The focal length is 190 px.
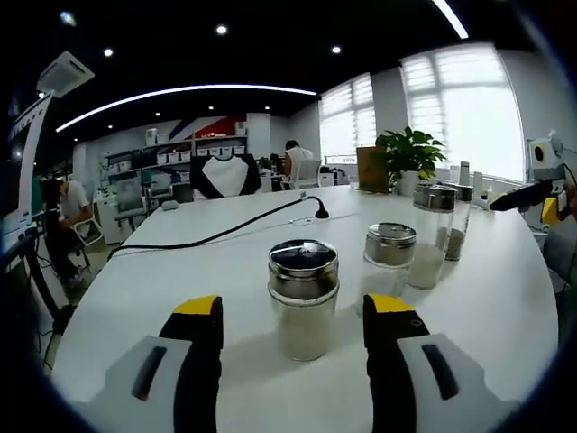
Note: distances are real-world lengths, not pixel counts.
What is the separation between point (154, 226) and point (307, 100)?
4827 mm

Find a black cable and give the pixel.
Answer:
(226,233)

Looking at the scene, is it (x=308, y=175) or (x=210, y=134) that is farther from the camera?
(x=210, y=134)

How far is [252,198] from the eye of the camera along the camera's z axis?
0.870 m

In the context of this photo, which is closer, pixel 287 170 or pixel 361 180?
pixel 361 180

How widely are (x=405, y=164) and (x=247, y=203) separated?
771mm

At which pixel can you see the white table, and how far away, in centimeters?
(162,271), 23.0 centimeters

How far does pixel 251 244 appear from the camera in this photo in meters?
0.347

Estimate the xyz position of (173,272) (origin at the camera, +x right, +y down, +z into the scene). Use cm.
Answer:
(-18.2, 8.7, 23.2)

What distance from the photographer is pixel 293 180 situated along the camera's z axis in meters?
2.593

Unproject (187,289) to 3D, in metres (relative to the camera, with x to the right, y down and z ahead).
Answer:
(-0.137, 0.094, 0.199)

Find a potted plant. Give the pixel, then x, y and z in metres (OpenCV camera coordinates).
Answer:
(410,152), at (0.568, -0.304, 0.772)

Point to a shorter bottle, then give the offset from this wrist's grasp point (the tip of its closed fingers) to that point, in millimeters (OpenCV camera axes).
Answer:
(390, 258), offset (75, -18, 3)

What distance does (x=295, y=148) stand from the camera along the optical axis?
262.1 cm

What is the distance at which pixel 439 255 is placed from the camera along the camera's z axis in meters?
0.164

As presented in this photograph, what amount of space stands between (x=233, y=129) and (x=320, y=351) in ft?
17.519

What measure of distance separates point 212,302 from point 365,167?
1.038m

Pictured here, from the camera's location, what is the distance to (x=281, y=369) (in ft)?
0.347

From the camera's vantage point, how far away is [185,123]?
13.194 ft

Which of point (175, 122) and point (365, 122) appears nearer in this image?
point (365, 122)

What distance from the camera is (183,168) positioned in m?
4.082
